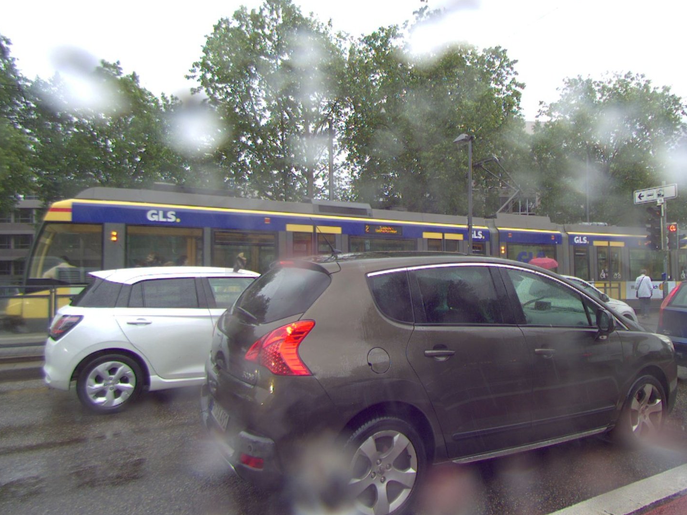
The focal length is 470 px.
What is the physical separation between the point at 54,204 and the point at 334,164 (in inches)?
1232

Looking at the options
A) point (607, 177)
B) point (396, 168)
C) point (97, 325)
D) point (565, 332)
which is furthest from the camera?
point (607, 177)

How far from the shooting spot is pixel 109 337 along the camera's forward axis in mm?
5034

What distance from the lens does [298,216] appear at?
12.4 metres

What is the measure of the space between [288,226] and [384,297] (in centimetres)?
965

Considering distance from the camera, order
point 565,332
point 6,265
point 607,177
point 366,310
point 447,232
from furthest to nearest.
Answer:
1. point 607,177
2. point 447,232
3. point 6,265
4. point 565,332
5. point 366,310

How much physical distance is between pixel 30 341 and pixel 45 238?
3.52m

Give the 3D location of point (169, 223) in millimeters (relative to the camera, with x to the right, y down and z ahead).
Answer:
(-3859, -731, 10992)

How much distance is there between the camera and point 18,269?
11687 mm

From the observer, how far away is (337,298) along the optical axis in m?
2.77

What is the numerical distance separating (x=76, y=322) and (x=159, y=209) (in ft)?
21.1

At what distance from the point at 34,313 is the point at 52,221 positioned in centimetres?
275

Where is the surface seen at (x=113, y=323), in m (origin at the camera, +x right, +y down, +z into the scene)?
(-2.35, 0.66, 5.09)

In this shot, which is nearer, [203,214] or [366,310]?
[366,310]

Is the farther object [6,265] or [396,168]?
[396,168]

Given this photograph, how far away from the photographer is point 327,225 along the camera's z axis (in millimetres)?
12724

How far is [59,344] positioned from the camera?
4850 mm

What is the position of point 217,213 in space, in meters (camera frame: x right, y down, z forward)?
(-2.96, -1.00, 11.54)

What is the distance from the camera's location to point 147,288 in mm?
5481

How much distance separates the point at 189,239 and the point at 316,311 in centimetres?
914

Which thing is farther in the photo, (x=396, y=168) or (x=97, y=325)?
(x=396, y=168)

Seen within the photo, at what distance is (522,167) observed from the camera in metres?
46.9

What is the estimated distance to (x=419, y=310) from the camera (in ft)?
9.38
